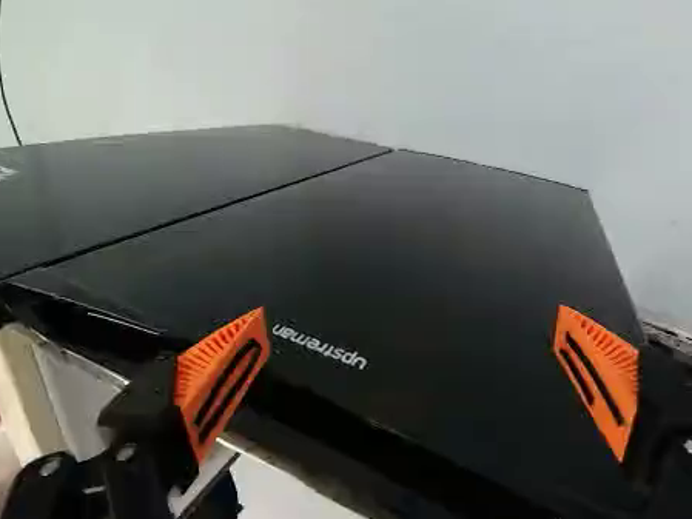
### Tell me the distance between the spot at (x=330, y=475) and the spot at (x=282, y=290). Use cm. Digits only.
13.8

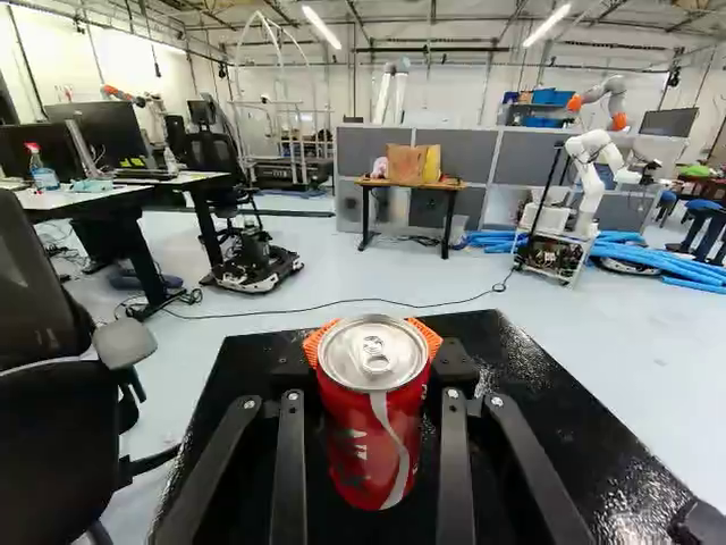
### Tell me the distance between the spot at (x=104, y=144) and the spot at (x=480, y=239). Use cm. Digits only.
316.4

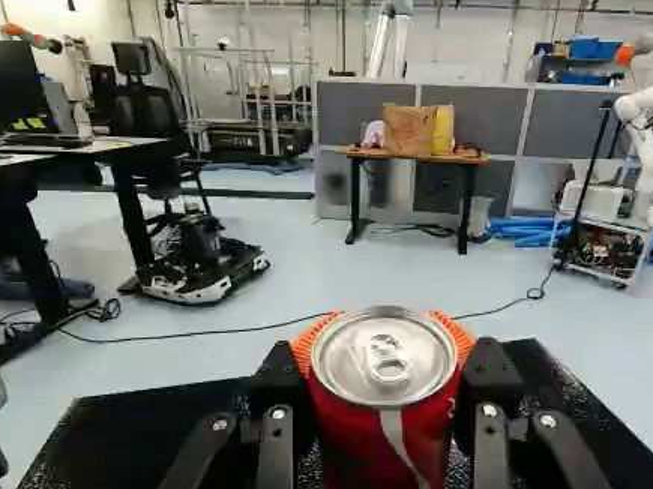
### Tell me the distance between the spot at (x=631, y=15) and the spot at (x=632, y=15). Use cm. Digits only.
3.1

